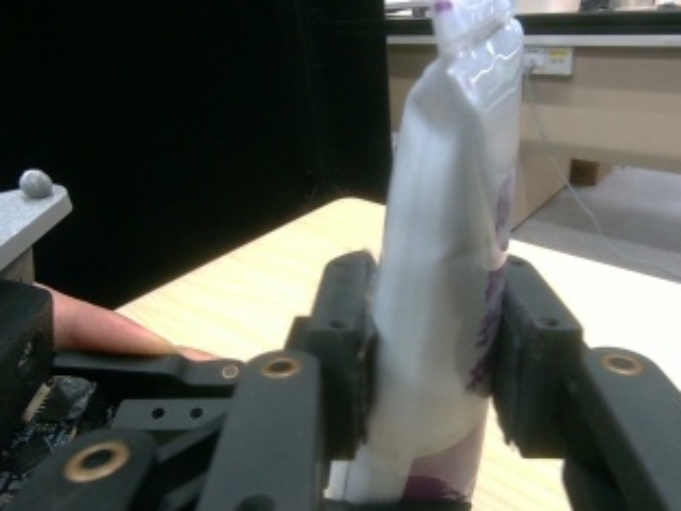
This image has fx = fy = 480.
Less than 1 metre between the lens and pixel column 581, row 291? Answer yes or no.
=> Yes
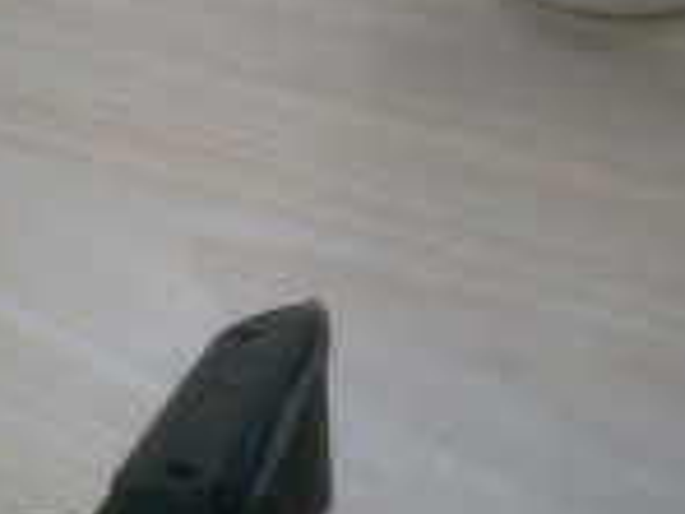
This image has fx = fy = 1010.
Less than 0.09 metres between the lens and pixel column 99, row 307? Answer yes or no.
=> No
